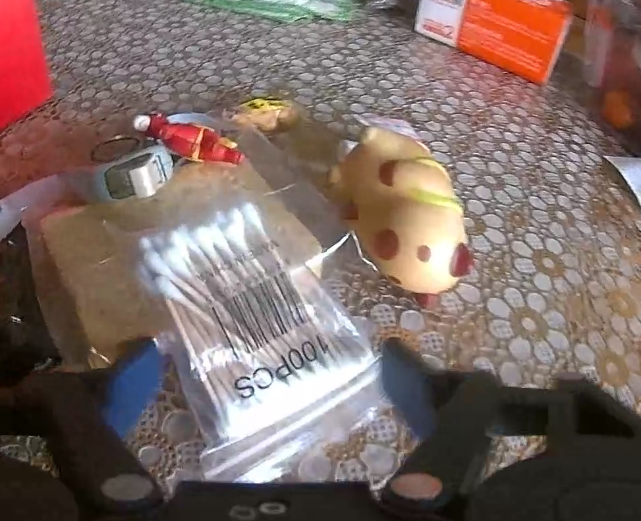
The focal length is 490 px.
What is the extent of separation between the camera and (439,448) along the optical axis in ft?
0.23

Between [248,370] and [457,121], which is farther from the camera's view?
[457,121]

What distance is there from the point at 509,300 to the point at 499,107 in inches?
7.50

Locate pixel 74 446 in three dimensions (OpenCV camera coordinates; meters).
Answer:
(-0.036, 0.029, 0.063)

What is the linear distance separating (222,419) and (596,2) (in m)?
0.43

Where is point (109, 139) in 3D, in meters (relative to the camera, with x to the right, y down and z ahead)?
(-0.124, -0.071, 0.264)

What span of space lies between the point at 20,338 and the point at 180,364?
0.175 feet

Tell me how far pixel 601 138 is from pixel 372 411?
0.992ft

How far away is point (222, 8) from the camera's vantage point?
0.42 meters

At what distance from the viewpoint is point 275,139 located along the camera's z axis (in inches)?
10.84

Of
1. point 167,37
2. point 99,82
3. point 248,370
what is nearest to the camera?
point 248,370

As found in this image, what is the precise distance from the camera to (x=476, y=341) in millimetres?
201

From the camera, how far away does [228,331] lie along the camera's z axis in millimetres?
151

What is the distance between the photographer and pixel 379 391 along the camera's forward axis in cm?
18.0

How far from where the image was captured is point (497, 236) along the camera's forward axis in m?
0.25

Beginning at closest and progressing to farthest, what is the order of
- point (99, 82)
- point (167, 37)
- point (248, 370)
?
1. point (248, 370)
2. point (99, 82)
3. point (167, 37)

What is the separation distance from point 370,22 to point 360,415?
0.38m

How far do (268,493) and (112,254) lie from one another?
0.14m

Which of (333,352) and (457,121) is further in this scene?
(457,121)

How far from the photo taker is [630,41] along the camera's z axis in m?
0.32

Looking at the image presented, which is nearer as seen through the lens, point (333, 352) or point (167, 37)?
point (333, 352)

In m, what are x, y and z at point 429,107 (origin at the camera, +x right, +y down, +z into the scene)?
(0.078, -0.106, 0.328)

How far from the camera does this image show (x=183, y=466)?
15.2cm
